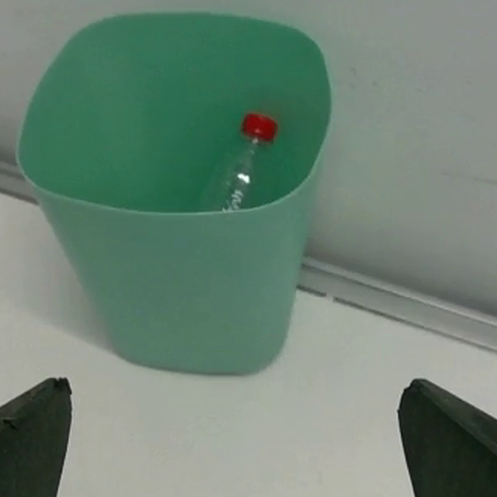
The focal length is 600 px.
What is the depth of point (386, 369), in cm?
59.5
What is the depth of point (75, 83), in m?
0.477
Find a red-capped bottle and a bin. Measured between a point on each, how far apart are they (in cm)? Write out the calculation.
Red-capped bottle: pixel (229, 191), depth ≈ 53.7 cm
Bin: pixel (137, 107), depth ≈ 54.0 cm
Offset in the image plane ≈ 11.3 cm
Depth offset = 54.0 − 53.7 = 0.3 cm
Total distance = √(offset in the image plane² + depth offset²) = √(11.3² + 0.3²) = 11.3 cm
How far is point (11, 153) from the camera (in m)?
0.792
